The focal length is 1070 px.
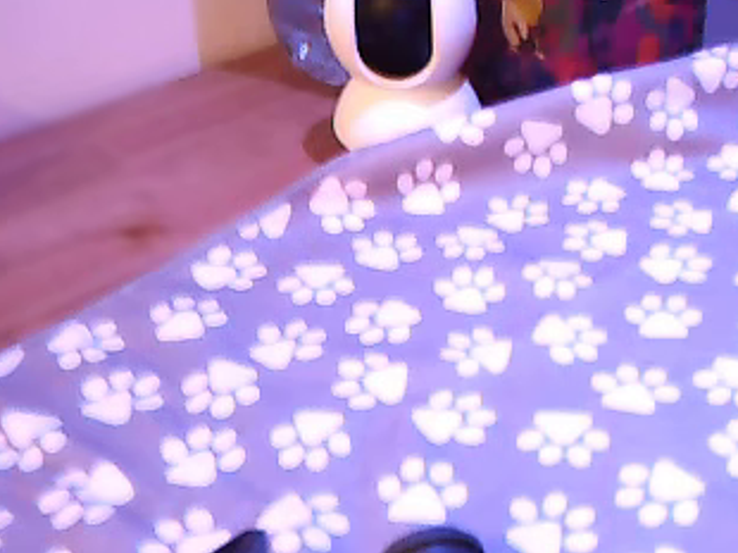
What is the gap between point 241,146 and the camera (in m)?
0.634

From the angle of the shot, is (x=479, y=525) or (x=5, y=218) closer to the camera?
(x=479, y=525)

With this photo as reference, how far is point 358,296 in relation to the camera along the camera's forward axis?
49.5 cm

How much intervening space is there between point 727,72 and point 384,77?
0.617ft

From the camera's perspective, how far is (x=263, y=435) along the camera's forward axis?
1.393 feet

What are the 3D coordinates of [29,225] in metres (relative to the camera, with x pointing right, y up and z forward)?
(-0.175, 0.026, 0.580)

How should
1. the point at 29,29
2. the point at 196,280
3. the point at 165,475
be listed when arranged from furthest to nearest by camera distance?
1. the point at 29,29
2. the point at 196,280
3. the point at 165,475

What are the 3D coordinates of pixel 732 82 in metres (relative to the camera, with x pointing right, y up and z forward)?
(0.200, 0.107, 0.582)

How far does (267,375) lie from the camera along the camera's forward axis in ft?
1.494

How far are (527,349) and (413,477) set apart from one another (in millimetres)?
88

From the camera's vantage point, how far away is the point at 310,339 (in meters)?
0.473

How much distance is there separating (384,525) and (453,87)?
285 mm

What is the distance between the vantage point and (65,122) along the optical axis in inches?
26.72

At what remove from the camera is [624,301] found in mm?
476

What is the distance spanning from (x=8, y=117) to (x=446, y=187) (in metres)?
0.279

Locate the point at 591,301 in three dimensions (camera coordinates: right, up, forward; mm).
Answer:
(100, -11, 478)

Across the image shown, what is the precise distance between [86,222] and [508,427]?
27.1 centimetres

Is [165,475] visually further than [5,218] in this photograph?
No

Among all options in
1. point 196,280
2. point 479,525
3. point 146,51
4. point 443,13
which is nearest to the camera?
point 479,525

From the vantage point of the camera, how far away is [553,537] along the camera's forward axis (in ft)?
1.199

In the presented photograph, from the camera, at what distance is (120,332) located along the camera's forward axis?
488 mm

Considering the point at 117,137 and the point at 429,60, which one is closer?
the point at 429,60

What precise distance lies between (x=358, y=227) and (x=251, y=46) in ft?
0.848
